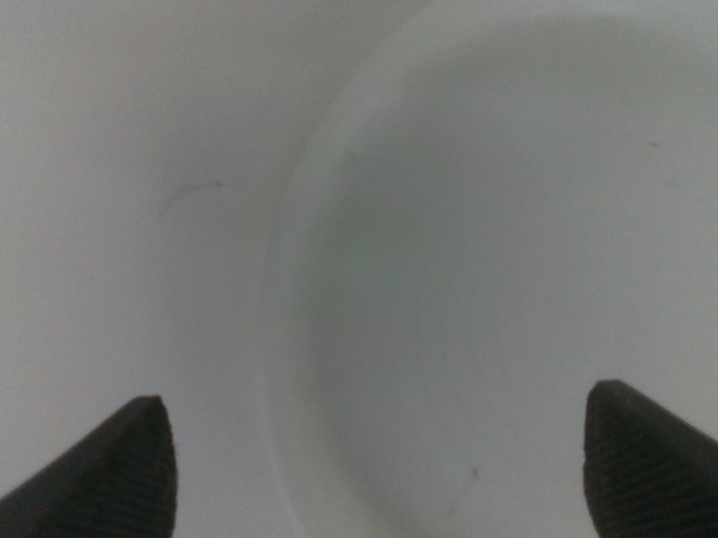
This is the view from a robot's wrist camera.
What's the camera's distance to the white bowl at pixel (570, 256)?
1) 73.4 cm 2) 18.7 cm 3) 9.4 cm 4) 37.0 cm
2
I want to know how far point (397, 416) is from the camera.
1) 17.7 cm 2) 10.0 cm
1
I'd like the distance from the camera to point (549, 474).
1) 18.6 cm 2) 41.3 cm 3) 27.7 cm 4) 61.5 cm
1
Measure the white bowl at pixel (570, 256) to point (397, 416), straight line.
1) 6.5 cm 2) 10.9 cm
1
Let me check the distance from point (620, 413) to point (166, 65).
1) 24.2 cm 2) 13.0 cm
2
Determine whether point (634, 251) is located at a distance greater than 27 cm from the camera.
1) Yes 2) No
2
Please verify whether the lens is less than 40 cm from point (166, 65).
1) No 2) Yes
2
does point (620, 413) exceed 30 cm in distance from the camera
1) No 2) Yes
1
